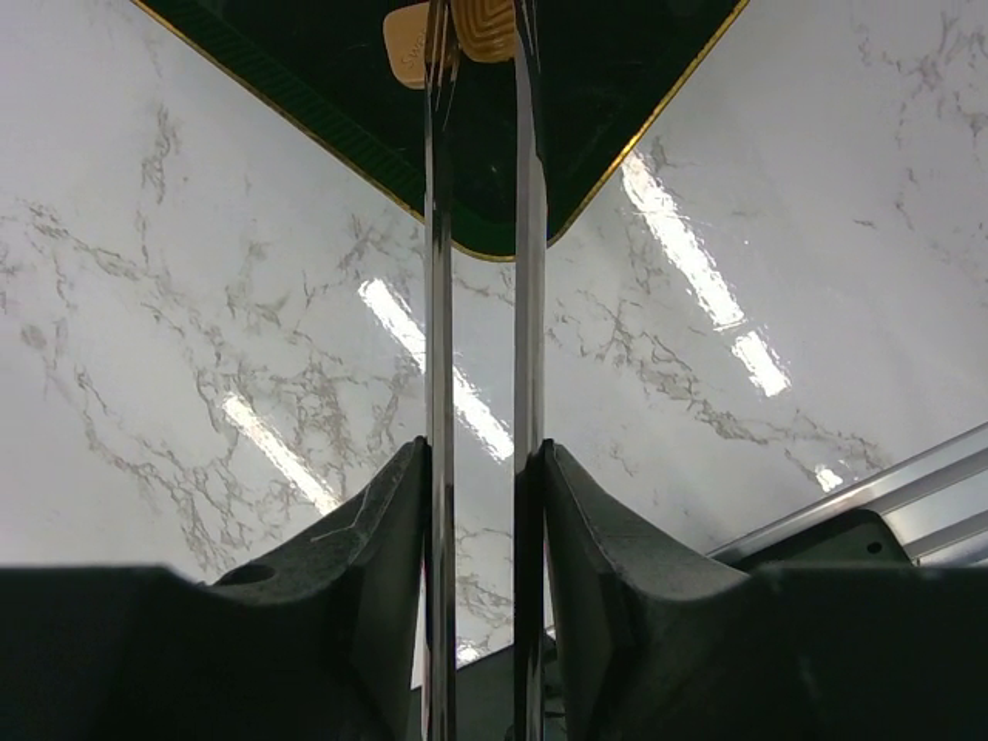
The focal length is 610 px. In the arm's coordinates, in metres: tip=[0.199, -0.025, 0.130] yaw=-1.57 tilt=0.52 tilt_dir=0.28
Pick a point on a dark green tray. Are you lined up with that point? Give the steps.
Dark green tray: pixel (311, 57)
Where the gripper would land: (529, 320)
Gap right in the picture ≈ -0.085 m
Gap up in the picture ≈ 0.104 m
Picture right, in the arm's axes = (cos(yaw), sin(yaw)) = (cos(-1.57), sin(-1.57)) = (0.001, -1.000)
Picture up, in the arm's axes = (-sin(yaw), cos(yaw)) = (1.000, 0.001)
Move = gap right · picture right + gap up · picture up = -0.085 · (0.001, -1.000) + 0.104 · (1.000, 0.001) = (0.104, 0.085) m
Target = tip + move = (0.199, -0.025) + (0.104, 0.085) = (0.303, 0.060) m
Distance to move = √(0.104² + 0.085²) = 0.134 m
Lined up (within 0.02 m)? 0.134 ≥ 0.02, so no
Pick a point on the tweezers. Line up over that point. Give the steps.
Tweezers: pixel (440, 582)
Where the gripper would land: (529, 320)
Gap right in the picture ≈ -0.004 m
Gap up in the picture ≈ -0.012 m
Picture right, in the arm's axes = (cos(yaw), sin(yaw)) = (cos(-1.57), sin(-1.57)) = (0.001, -1.000)
Picture up, in the arm's axes = (-sin(yaw), cos(yaw)) = (1.000, 0.001)
Move = gap right · picture right + gap up · picture up = -0.004 · (0.001, -1.000) + (-0.012) · (1.000, 0.001) = (-0.012, 0.004) m
Target = tip + move = (0.199, -0.025) + (-0.012, 0.004) = (0.187, -0.021) m
Distance to move = √((-0.012)² + 0.004²) = 0.013 m
Lined up before moving (within 0.02 m)? 0.013 < 0.02, so yes
